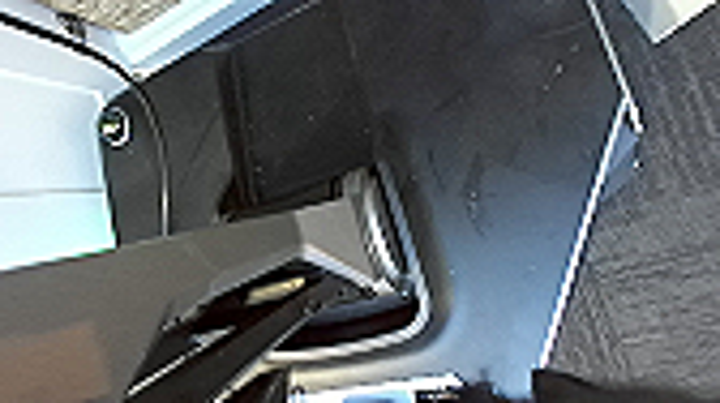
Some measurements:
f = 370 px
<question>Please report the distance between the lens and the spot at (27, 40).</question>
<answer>Approx. 598 millimeters</answer>
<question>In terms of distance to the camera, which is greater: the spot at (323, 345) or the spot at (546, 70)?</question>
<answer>The spot at (323, 345)</answer>
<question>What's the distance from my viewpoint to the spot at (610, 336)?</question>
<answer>Approx. 592 millimeters</answer>
